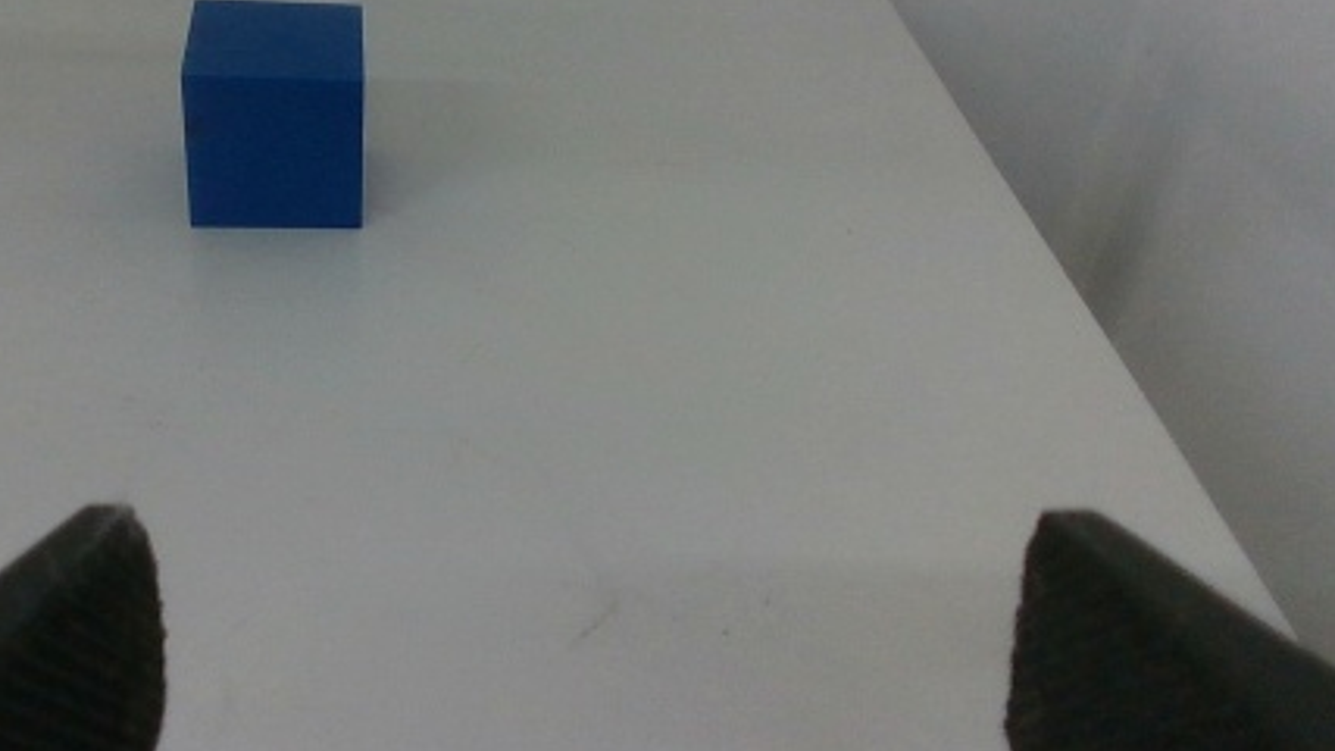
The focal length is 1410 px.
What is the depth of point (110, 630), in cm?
10.4
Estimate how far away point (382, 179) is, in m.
0.463
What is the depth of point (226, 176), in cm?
42.1
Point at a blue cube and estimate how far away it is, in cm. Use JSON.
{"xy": [276, 51], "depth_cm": 42.1}
